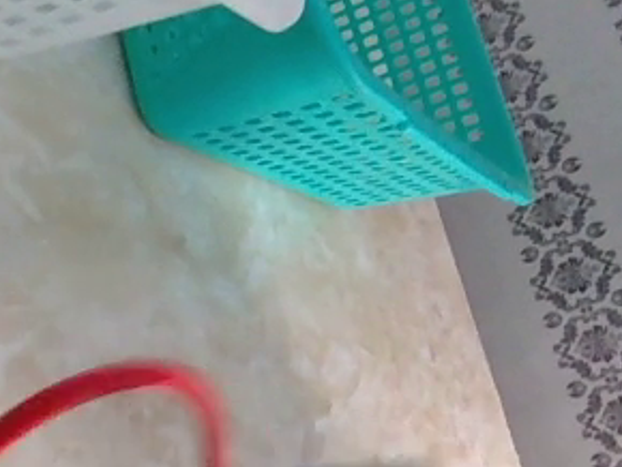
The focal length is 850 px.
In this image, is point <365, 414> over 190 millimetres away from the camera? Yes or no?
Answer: yes
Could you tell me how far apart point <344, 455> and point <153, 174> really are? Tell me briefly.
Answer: My estimate is 167 millimetres.
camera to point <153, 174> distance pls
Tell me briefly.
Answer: 361 millimetres from the camera.
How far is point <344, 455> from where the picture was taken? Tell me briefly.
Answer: Point <344, 455> sits about 413 millimetres away.
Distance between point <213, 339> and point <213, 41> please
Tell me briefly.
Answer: I get 120 millimetres.
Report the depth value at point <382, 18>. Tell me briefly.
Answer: Close to 553 millimetres.
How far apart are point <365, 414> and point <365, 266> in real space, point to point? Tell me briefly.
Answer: The distance is about 110 millimetres.
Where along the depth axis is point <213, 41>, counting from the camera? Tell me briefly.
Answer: The depth is 331 millimetres.
